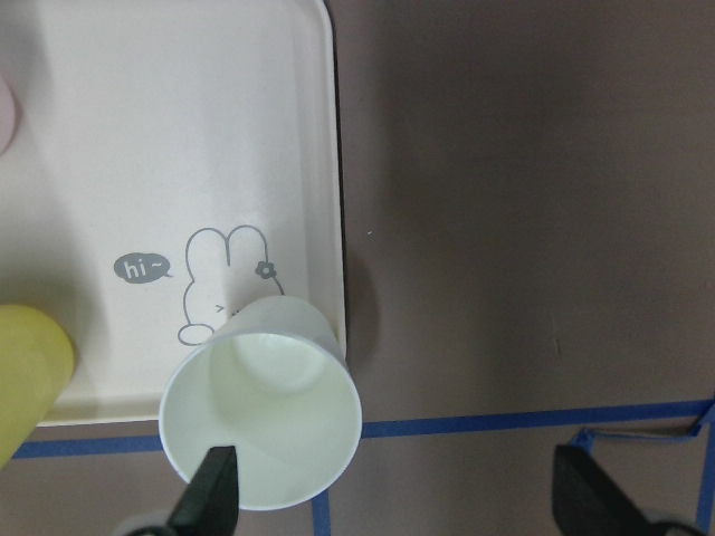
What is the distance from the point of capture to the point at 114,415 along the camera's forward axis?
0.280 meters

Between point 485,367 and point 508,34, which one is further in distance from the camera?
point 485,367

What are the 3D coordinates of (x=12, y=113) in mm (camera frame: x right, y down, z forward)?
(-164, -74, 243)

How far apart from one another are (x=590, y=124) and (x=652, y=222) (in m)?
0.065

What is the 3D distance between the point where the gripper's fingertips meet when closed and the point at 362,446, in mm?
148

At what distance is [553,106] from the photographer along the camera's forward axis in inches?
10.33

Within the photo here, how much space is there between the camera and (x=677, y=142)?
27.0 cm

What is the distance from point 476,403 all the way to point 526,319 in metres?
0.056

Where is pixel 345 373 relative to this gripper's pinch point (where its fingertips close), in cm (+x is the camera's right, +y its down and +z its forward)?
(-1.8, -1.8, 3.9)

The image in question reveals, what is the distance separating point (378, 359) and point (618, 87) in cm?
18.8

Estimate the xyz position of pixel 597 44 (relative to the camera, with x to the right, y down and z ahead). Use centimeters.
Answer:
(11.8, -11.2, 25.7)

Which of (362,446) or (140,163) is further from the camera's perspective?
(362,446)

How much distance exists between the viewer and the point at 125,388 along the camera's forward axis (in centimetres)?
28.2

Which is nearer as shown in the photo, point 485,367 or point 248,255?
point 248,255

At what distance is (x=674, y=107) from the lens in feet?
0.873

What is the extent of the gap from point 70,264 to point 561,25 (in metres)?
0.273

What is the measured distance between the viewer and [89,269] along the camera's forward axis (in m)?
0.266

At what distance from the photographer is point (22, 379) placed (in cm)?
22.0

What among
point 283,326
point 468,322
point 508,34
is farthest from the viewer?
point 468,322

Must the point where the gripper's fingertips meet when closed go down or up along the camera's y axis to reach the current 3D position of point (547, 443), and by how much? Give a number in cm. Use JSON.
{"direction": "down", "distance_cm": 4.5}

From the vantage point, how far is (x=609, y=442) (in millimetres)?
309

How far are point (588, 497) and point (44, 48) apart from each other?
283mm

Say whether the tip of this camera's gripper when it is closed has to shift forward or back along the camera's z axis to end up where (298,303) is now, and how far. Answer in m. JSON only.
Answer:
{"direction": "forward", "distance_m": 0.105}

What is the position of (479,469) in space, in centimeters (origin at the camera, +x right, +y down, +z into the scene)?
(7.1, 11.8, 30.8)

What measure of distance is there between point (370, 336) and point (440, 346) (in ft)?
0.131

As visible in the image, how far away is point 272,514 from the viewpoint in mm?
306

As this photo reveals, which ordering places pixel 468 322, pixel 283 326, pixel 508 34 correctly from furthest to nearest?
pixel 468 322 → pixel 508 34 → pixel 283 326
